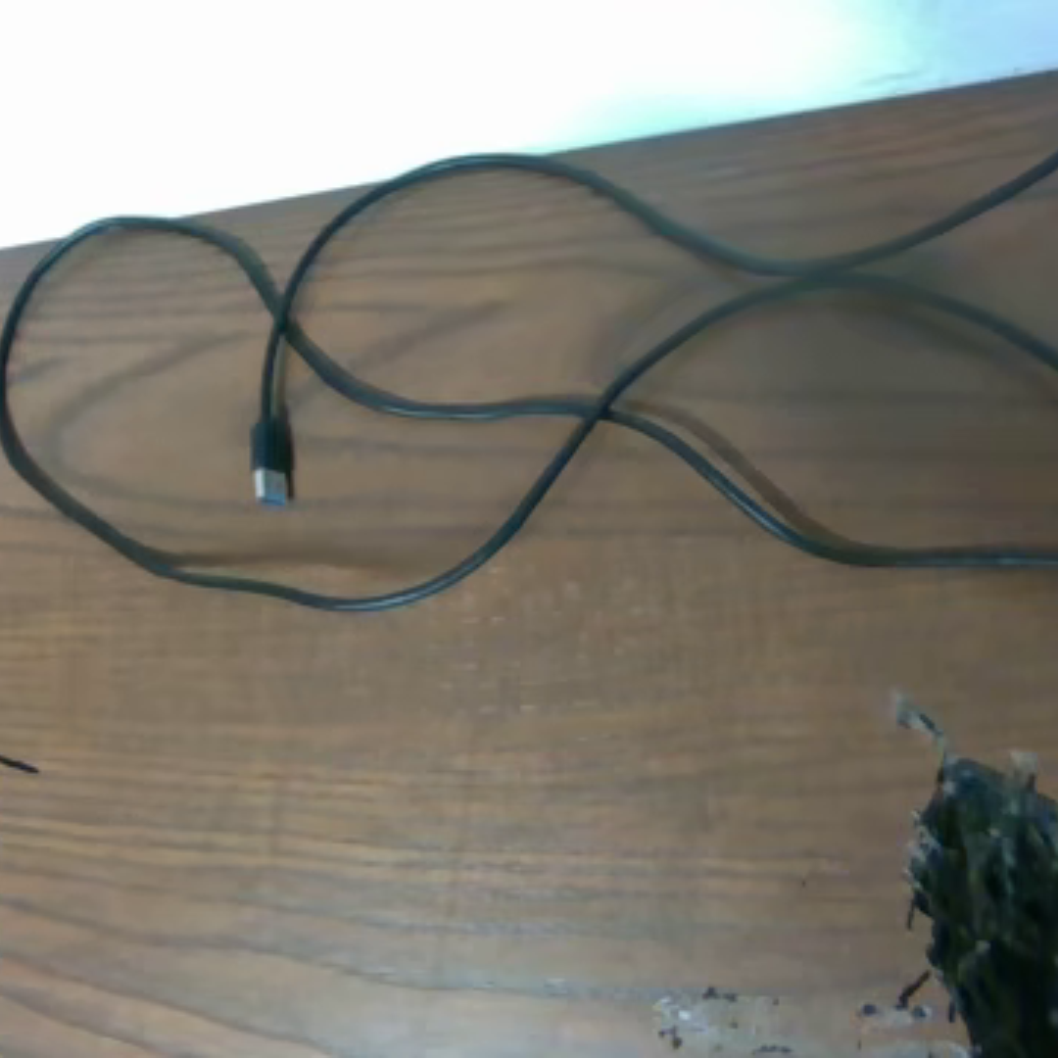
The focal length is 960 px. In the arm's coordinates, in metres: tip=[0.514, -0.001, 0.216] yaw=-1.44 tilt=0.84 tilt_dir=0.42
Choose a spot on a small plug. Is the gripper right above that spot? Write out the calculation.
Small plug: at (271, 442)
Where the gripper would land: (633, 884)
Offset right in the picture ≈ -0.124 m
Offset up in the picture ≈ 0.160 m
Picture right, in the arm's axes = (cos(yaw), sin(yaw)) = (cos(-1.44), sin(-1.44)) = (0.130, -0.991)
Picture up, in the arm's axes = (-sin(yaw), cos(yaw)) = (0.991, 0.130)
Move = offset right × picture right + offset up × picture up = -0.124 × (0.130, -0.991) + 0.160 × (0.991, 0.130) = (0.142, 0.144) m
New position = tip + move = (0.514, -0.001) + (0.142, 0.144) = (0.656, 0.143) m
Distance to move = √(0.142² + 0.144²) = 0.202 m
Lined up (within 0.02 m)? 0.202 ≥ 0.02, so no
